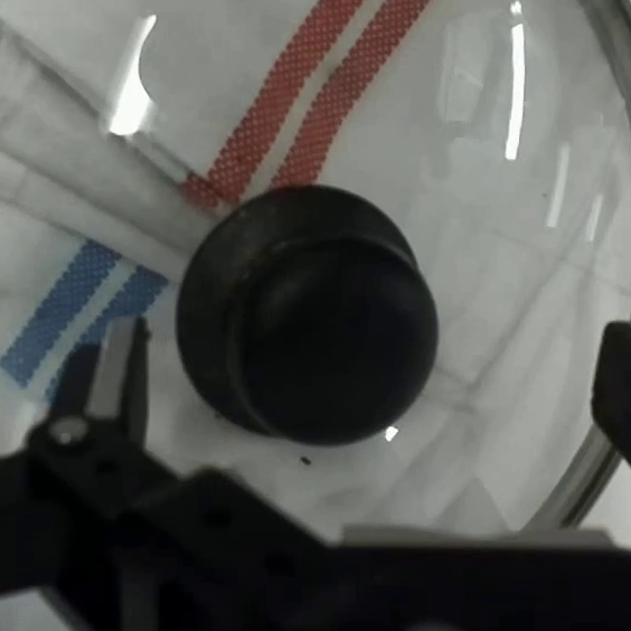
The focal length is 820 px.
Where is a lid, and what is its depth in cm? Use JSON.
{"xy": [135, 37], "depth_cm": 18.3}
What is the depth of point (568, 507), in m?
0.241
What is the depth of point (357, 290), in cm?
16.0
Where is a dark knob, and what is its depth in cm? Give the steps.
Location: (304, 297)
Endpoints: (182, 284), (436, 342)
Size in the image = sqrt((436 - 182)**2 + (342 - 284)**2) = 261 px
Actual size ~ 5.4 cm
Depth = focal length * actual size / size in the image = 820 * 5.4 / 261 = 17.0 cm
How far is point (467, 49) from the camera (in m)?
0.210
